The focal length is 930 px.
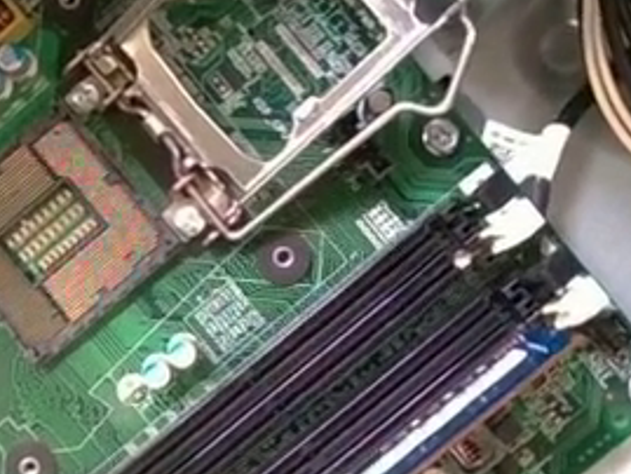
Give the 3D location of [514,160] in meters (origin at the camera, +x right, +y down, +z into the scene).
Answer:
(0.044, -0.017, 0.220)

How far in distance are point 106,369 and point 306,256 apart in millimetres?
52

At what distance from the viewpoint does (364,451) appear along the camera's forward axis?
7.95 inches

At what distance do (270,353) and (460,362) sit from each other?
0.135 feet

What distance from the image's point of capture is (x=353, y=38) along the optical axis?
212 mm

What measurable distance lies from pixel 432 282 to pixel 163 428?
6.8 centimetres

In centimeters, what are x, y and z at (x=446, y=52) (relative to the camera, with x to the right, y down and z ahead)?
(2.9, -4.1, 22.1)

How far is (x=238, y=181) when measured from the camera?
201 mm

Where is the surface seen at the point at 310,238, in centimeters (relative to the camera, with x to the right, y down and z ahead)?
(-0.2, 0.1, 21.0)

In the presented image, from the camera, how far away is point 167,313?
0.207 meters

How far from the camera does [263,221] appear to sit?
8.23 inches

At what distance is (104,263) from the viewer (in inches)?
8.03

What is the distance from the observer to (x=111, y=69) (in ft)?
0.665

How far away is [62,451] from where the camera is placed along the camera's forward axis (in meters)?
0.204

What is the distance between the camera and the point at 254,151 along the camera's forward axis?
0.685ft

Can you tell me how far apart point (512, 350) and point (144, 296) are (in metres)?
0.080

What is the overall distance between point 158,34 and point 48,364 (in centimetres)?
7.8
